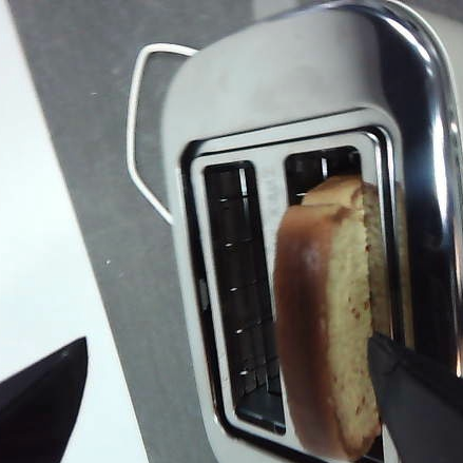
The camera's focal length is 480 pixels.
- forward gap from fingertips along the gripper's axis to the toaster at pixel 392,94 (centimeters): 6.4
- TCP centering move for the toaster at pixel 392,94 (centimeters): 5.8 right and 6.5 up
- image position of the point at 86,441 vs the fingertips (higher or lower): lower
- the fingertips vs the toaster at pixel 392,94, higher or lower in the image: lower
